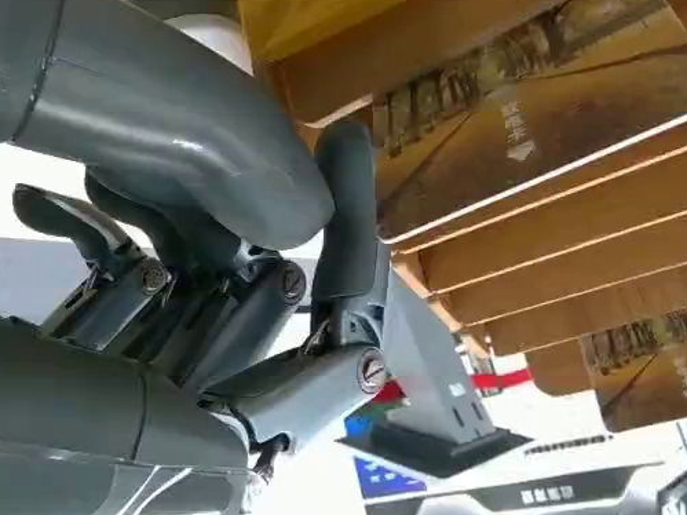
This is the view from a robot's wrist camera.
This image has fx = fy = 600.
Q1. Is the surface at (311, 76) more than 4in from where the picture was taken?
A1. yes

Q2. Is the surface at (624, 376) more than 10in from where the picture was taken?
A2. no

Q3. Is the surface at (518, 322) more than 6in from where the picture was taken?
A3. yes

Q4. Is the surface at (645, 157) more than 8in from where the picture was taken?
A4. no

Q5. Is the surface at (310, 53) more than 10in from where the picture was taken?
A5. no

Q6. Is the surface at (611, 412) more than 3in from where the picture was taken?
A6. yes

